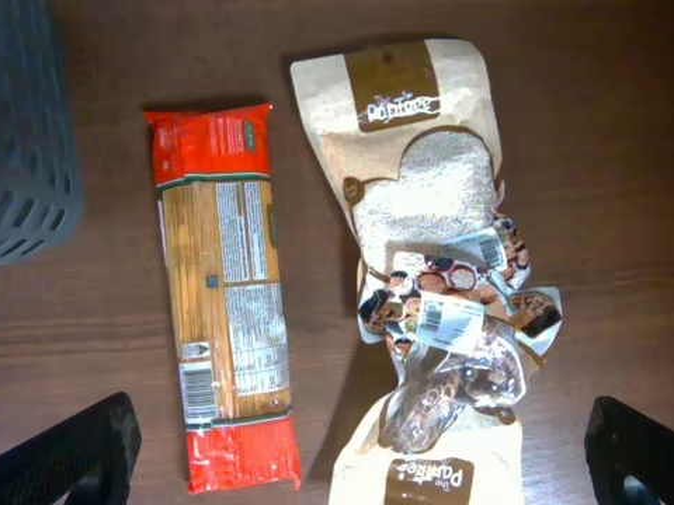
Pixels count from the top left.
Which is safer from a crop that removes the top part of the photo, the orange-topped packet located at 209,146 or the barcode label located at 197,390?

The barcode label

From the wrist camera's view, if the gripper slides left, is it moving toward or away from the orange-topped packet located at 209,146?

Toward

If this photo were flipped horizontally, which side would the orange-topped packet located at 209,146 be on, left or right?

Right

